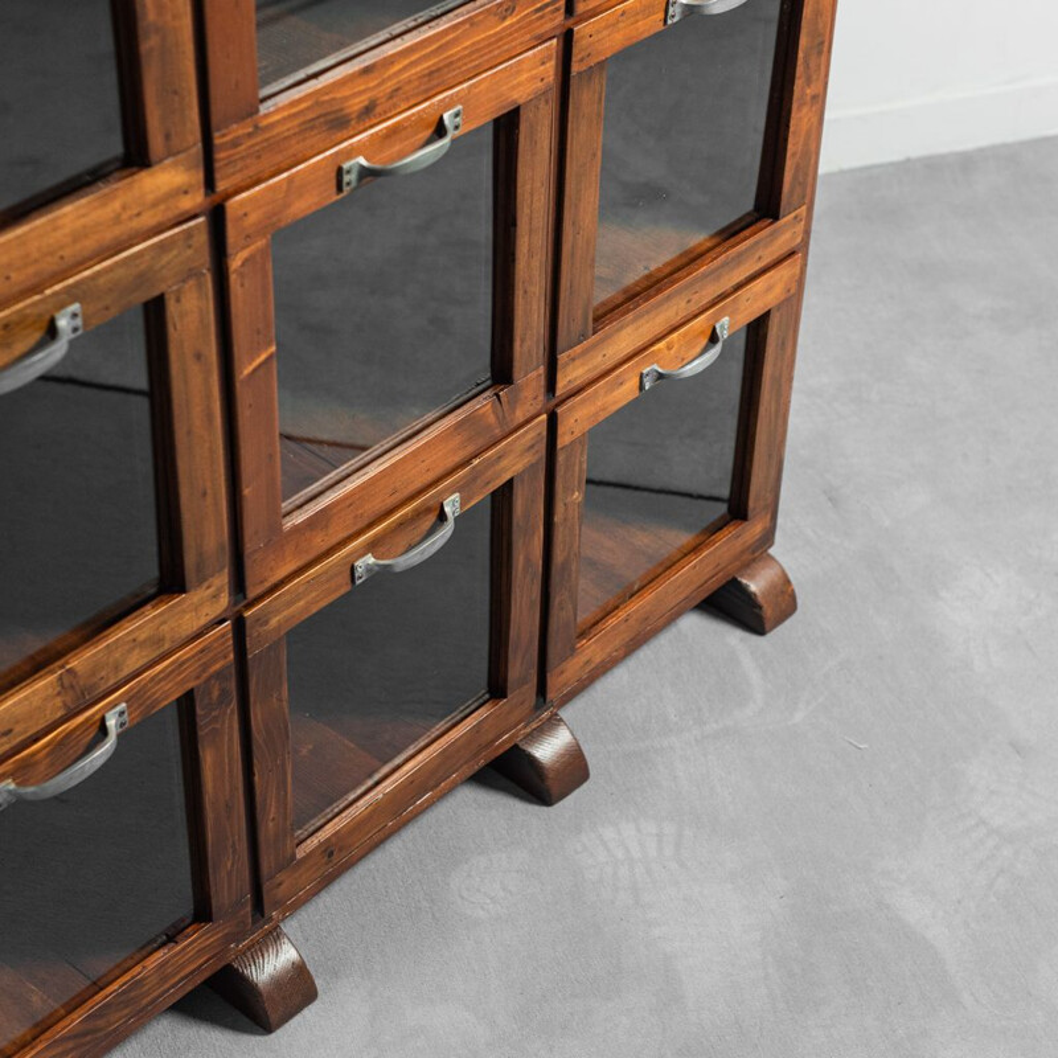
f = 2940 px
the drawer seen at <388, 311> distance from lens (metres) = 2.1
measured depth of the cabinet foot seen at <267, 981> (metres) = 2.3
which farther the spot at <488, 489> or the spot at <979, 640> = spot at <979, 640>
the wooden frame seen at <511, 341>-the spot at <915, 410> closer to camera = wooden frame seen at <511, 341>
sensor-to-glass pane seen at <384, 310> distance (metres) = 2.1
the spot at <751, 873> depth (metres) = 2.5
